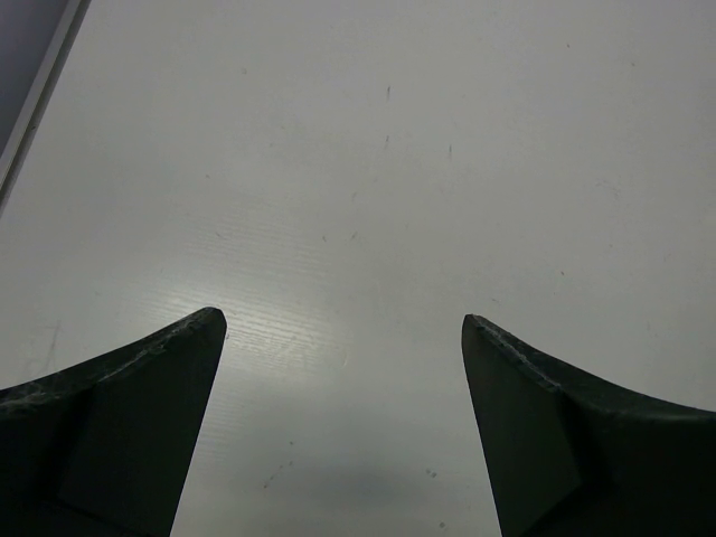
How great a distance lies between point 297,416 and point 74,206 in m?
0.254

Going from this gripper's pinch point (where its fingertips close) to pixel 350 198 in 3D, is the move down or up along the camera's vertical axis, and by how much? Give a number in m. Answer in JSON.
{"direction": "up", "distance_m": 0.084}

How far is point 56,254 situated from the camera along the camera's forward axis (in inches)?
13.89

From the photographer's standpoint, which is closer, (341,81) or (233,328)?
(233,328)

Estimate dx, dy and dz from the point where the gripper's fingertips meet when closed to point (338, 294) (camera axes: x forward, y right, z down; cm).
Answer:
(23.0, -1.1, 0.2)

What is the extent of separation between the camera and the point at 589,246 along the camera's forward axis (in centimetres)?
42.9

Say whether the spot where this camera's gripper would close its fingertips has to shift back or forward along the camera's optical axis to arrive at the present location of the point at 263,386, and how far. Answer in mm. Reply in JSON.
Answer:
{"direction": "forward", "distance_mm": 204}

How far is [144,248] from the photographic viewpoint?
0.364 m

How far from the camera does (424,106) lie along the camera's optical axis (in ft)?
1.433

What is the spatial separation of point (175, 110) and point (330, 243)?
187 mm

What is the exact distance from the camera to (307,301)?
375 millimetres

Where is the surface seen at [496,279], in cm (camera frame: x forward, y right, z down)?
(40.6, 12.8, 0.6)

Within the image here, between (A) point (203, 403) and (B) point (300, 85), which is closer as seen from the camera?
(A) point (203, 403)

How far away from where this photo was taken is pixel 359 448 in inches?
13.94

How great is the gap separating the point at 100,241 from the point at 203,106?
150mm

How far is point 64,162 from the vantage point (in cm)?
37.1

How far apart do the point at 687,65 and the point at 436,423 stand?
503 millimetres

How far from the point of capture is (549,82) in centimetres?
46.8

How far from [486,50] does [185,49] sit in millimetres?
306

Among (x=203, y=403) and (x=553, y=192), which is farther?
(x=553, y=192)

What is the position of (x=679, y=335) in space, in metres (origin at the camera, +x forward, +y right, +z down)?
(0.421, 0.312, 0.060)

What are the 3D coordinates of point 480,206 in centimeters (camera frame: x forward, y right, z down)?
(42.1, 11.7, -6.3)

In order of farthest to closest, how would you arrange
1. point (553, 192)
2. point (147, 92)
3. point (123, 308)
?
point (553, 192), point (147, 92), point (123, 308)

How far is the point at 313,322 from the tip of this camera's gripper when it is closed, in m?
0.226

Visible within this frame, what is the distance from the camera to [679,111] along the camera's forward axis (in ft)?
1.596

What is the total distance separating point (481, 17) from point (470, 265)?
11.13 inches

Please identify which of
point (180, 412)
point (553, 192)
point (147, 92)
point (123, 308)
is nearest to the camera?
point (180, 412)
